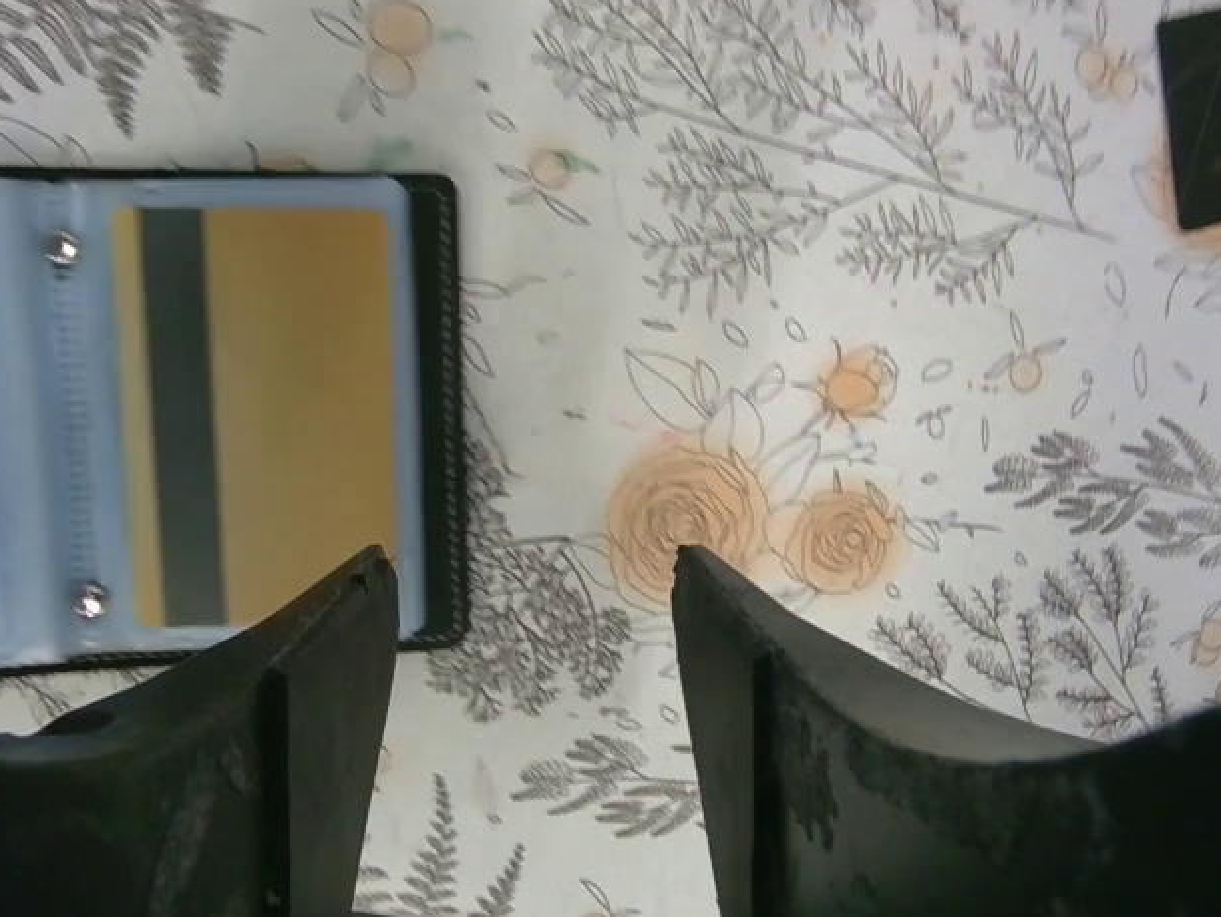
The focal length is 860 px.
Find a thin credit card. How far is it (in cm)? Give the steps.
Position in the image: (253, 287)
Edges: (124, 418), (393, 411)
Apparent size = sqrt((393 - 124)^2 + (418 - 411)^2) = 269 px
Physical size ≈ 5.4 cm
Distance = focal length * physical size / apparent size = 860 * 5.4 / 269 = 17.3 cm
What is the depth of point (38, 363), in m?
0.169
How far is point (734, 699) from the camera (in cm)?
10.4
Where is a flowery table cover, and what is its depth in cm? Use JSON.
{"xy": [868, 353], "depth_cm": 21.0}
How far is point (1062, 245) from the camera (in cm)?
21.6
